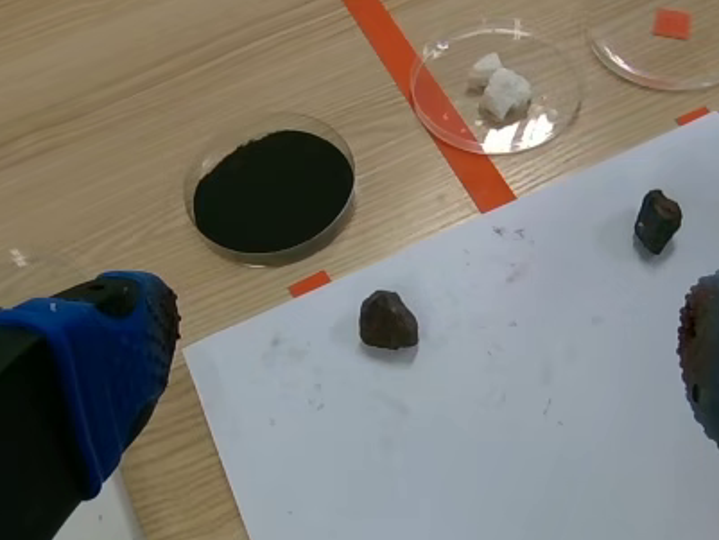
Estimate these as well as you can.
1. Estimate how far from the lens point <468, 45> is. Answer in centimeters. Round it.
41 cm
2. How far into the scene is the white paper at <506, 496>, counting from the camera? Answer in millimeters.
282 mm
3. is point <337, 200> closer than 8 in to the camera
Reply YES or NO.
NO
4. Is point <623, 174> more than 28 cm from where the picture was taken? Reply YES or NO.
YES
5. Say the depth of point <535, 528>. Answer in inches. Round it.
11 in
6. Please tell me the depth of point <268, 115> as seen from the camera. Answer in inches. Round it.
16 in
